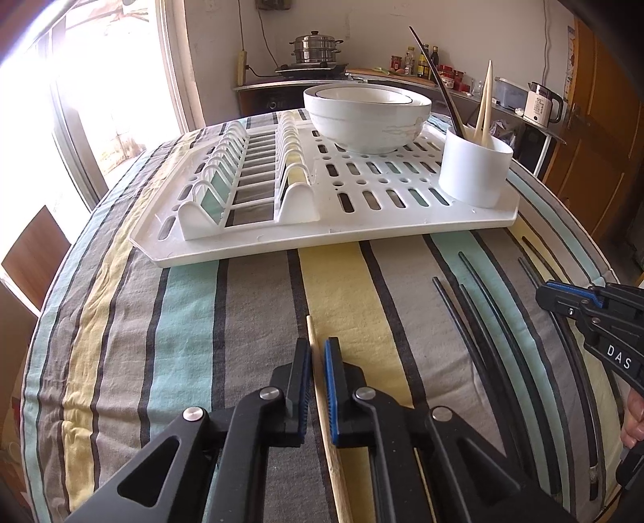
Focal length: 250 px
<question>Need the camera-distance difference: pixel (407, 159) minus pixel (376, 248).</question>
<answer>0.083 metres</answer>
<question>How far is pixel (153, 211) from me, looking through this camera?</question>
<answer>0.202 metres</answer>
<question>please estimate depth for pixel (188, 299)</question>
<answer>0.153 metres</answer>
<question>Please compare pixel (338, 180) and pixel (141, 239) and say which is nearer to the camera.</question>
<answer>pixel (141, 239)</answer>
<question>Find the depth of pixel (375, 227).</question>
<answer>0.174 metres</answer>
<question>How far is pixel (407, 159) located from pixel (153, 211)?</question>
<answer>0.288 metres</answer>
